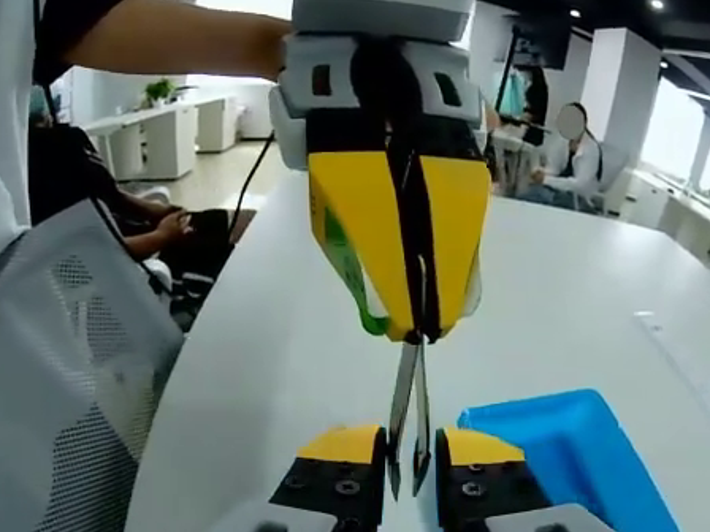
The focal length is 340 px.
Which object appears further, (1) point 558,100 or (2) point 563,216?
(1) point 558,100

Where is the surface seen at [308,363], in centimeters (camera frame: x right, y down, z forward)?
(-4.3, 8.5, 28.7)

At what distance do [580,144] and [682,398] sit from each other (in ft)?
6.799

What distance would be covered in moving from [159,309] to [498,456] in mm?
306

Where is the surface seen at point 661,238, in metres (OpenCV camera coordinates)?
(0.934, -0.099, 0.710)

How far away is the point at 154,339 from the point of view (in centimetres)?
27.1

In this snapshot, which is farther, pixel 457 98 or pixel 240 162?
pixel 240 162

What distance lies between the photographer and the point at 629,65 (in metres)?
2.352

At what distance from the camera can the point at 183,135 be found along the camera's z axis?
284.7 cm

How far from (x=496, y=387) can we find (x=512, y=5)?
15.383ft

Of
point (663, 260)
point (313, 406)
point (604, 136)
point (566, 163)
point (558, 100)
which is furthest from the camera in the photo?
point (558, 100)

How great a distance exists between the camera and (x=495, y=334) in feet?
1.079

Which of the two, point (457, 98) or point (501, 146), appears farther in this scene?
point (501, 146)

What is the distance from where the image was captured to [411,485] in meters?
0.191

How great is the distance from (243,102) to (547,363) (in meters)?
4.577

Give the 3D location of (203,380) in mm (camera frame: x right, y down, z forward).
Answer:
(-135, 96, 258)

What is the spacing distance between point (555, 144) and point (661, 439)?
2.237 meters

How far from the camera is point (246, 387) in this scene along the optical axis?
257mm

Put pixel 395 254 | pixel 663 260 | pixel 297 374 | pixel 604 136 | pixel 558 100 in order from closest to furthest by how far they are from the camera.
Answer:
pixel 395 254, pixel 297 374, pixel 663 260, pixel 604 136, pixel 558 100

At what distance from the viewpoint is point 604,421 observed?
0.581 feet

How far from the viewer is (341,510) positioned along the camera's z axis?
6.1cm

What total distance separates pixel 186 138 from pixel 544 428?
360.1 cm

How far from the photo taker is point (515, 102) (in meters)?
1.589
